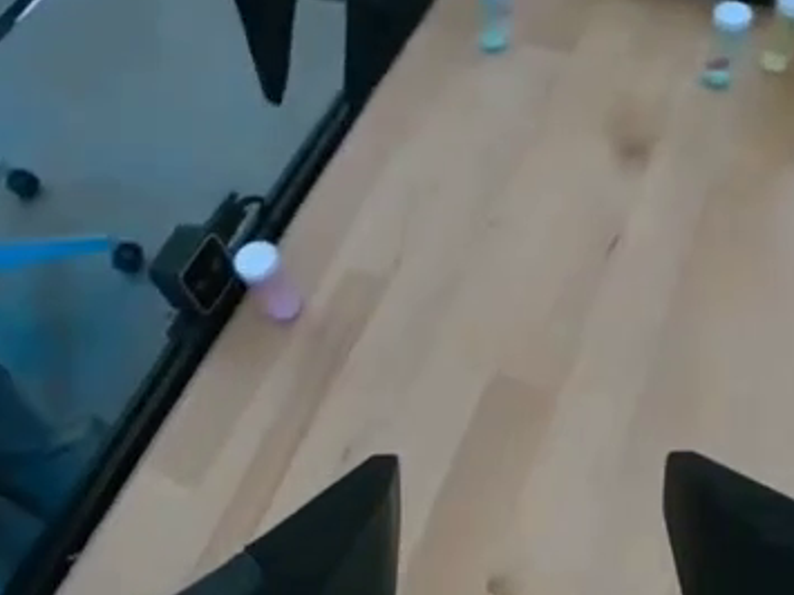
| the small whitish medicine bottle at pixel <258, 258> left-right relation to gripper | Left |
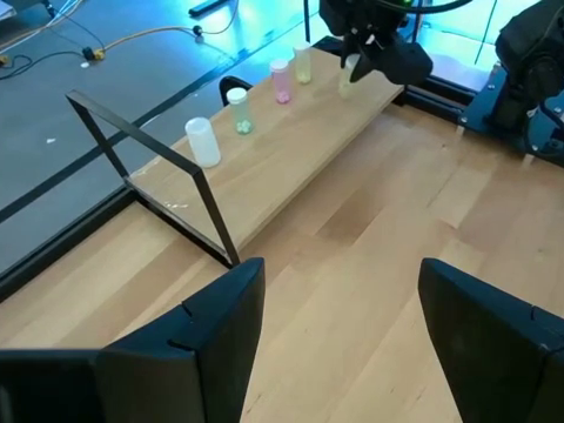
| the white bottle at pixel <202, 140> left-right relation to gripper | Left |
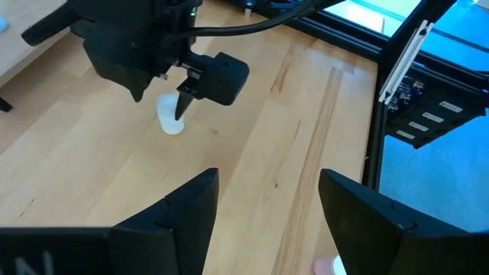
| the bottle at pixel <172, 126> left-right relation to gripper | Left |
